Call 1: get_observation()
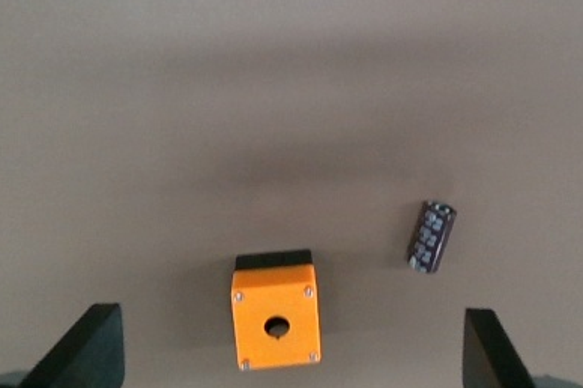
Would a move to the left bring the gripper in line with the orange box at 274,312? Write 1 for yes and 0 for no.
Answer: 1
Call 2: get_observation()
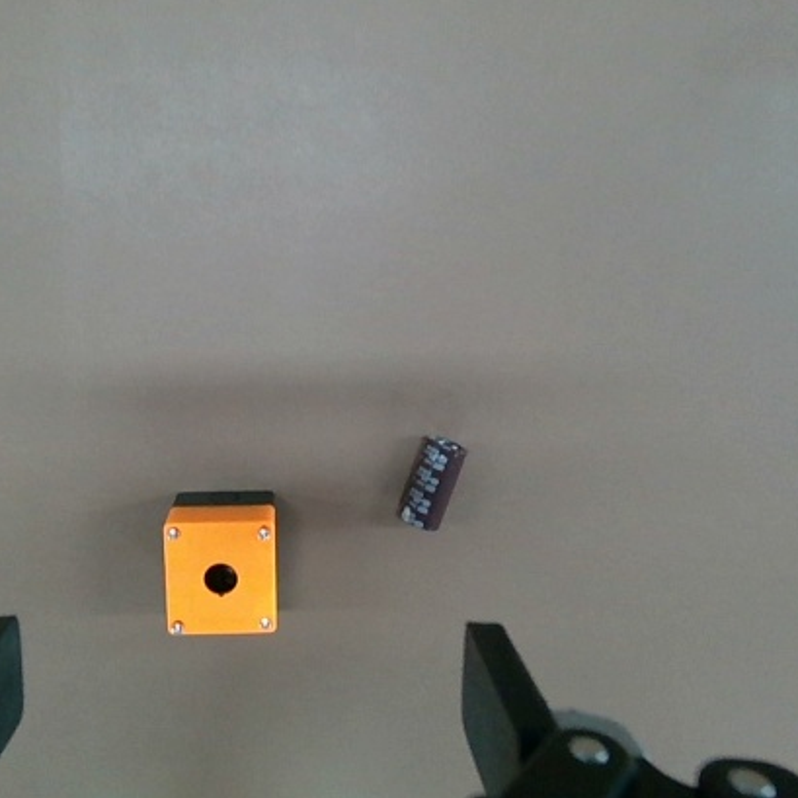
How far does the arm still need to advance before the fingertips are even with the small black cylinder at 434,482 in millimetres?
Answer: 355mm or so.
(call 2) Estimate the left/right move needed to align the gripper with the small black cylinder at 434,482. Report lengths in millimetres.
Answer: Roughly 108mm right.
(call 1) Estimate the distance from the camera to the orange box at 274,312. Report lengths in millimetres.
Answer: It's about 494mm away.
